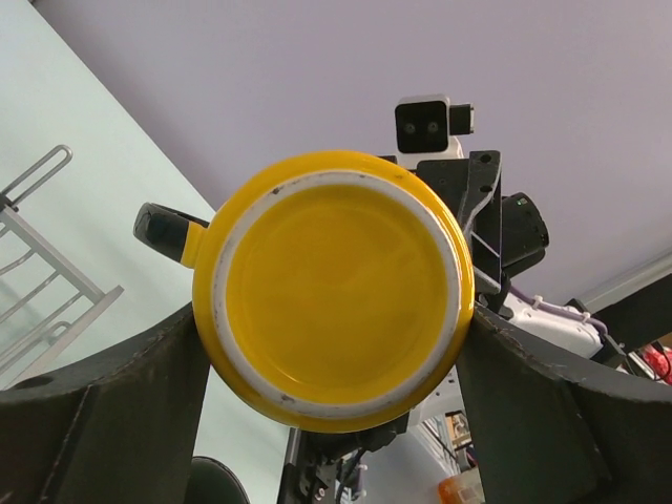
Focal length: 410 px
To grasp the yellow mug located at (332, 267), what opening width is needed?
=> 3.2 inches
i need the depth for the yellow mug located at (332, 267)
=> 4.7 inches
